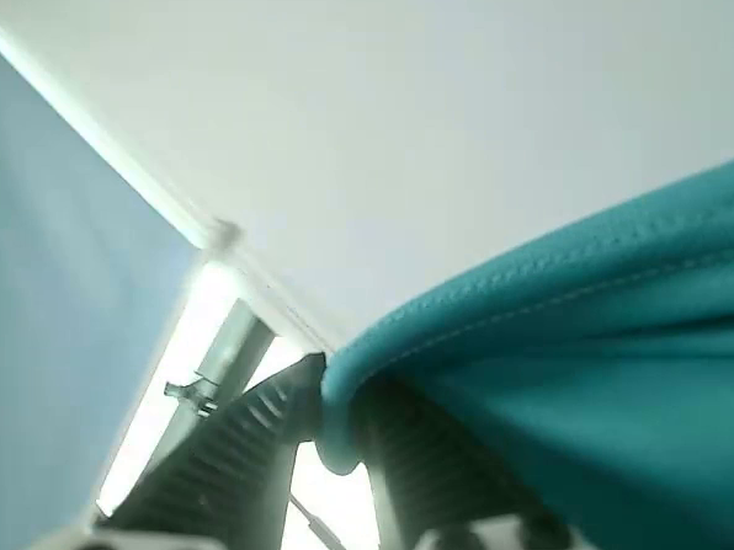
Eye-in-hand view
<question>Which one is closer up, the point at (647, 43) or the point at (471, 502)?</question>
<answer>The point at (471, 502).</answer>
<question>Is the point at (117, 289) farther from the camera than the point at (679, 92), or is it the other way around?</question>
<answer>The point at (117, 289).</answer>
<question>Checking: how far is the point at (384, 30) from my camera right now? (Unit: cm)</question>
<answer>51.4 centimetres.</answer>
